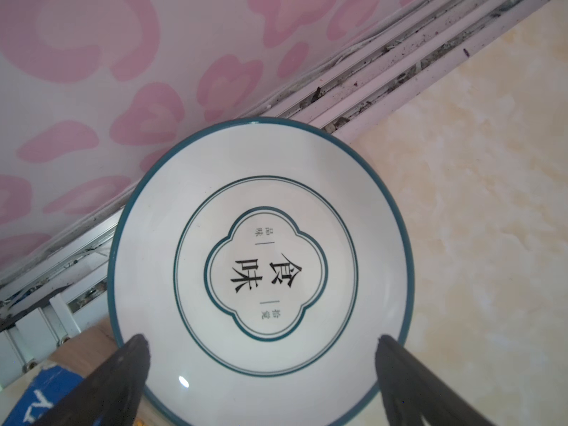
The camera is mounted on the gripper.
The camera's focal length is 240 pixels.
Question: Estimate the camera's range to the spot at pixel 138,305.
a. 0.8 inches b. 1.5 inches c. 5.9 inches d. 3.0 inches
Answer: c

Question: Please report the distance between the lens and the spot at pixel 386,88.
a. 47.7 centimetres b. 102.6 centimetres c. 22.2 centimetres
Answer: c

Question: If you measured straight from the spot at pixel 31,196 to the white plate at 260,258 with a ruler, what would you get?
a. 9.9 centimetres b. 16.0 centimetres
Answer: b

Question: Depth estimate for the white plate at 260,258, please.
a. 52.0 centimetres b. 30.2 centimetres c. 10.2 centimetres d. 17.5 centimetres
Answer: d

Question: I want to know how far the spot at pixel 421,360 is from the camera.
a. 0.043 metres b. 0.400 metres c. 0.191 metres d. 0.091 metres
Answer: c

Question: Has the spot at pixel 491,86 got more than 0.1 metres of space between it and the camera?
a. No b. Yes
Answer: b

